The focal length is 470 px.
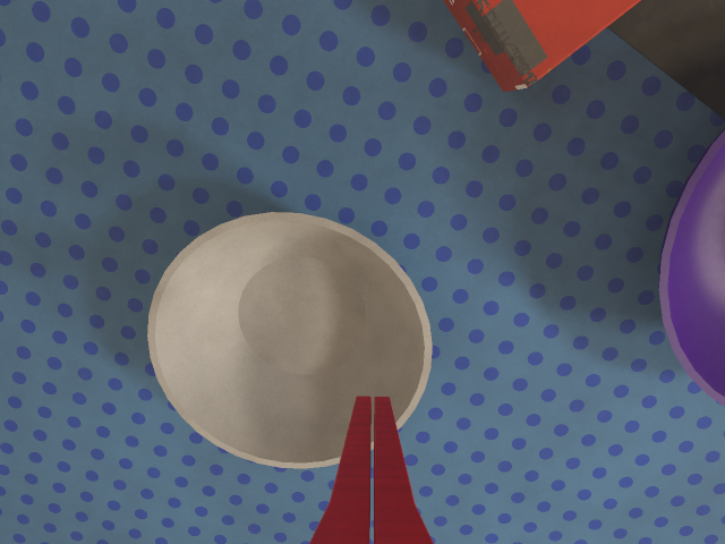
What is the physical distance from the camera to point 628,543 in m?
0.26

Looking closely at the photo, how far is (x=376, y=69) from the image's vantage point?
0.611 ft

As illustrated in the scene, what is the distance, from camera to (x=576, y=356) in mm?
223

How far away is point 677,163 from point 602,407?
0.12 metres

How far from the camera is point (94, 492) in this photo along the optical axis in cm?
25.9

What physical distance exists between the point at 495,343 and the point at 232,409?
125mm

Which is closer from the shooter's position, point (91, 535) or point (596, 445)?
point (596, 445)

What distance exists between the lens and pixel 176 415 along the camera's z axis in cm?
24.2

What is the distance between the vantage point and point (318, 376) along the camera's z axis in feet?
0.74

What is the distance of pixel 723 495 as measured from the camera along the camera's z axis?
24.6 cm

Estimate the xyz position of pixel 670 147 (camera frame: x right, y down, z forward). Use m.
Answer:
(0.125, -0.050, 0.192)

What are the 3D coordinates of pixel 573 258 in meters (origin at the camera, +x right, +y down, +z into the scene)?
(0.093, -0.006, 0.208)

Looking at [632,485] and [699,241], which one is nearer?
[699,241]

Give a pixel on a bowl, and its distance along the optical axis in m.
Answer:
[287, 337], 0.221 m

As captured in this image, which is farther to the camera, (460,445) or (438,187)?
(460,445)

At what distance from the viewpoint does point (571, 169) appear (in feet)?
0.64

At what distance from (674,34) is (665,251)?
8.4 centimetres

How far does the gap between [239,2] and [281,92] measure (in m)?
0.04
